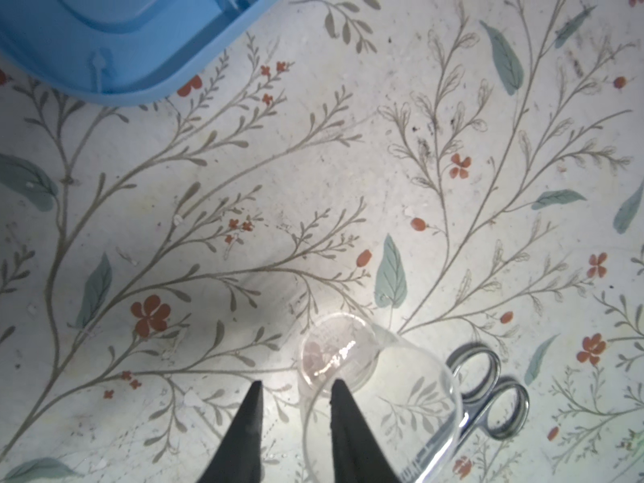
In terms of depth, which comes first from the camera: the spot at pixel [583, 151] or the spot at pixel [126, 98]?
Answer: The spot at pixel [126, 98]
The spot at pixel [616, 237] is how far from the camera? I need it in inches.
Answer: Approximately 7 in
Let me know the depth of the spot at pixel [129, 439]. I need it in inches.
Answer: Approximately 4 in
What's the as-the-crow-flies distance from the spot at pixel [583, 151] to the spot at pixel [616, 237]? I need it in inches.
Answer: Approximately 2 in
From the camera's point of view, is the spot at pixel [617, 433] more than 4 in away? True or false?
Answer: True
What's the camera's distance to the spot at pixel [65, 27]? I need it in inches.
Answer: Approximately 3 in
